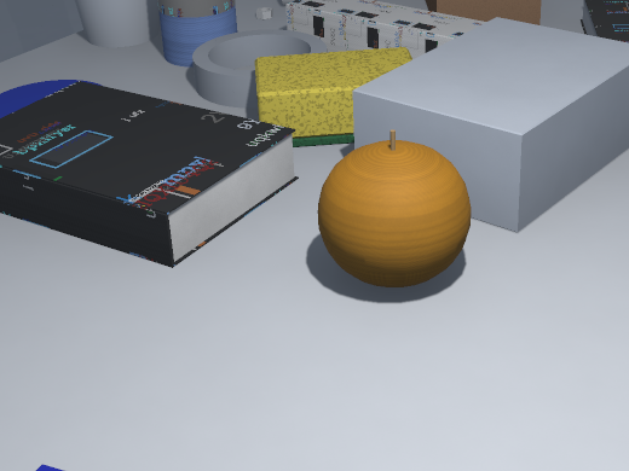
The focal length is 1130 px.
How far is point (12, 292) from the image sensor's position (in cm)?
59.3

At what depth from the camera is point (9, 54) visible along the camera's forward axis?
280.7 centimetres

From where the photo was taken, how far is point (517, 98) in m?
0.64

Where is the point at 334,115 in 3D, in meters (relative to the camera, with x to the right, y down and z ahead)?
(0.013, -0.078, 0.726)

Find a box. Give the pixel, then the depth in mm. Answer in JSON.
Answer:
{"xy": [514, 111], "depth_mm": 620}

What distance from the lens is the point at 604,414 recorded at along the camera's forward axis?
0.48 m

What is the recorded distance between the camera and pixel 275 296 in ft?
1.90

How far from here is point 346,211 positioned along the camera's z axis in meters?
0.55

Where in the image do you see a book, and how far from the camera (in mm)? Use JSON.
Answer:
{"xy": [122, 169], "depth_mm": 641}

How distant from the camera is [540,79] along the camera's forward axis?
660 millimetres

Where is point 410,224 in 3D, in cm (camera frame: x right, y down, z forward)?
(4.6, -0.5, 53.6)

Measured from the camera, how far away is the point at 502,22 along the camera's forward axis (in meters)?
0.75
